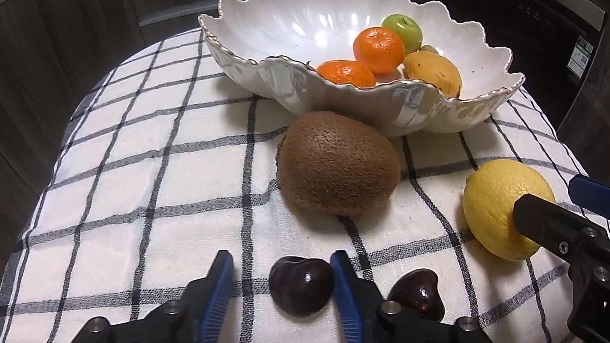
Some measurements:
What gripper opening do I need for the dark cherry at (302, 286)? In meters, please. 0.028 m
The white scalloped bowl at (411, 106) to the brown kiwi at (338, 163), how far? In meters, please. 0.049 m
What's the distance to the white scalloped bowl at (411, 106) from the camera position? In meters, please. 0.117 m
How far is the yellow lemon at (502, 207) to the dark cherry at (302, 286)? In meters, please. 0.106 m
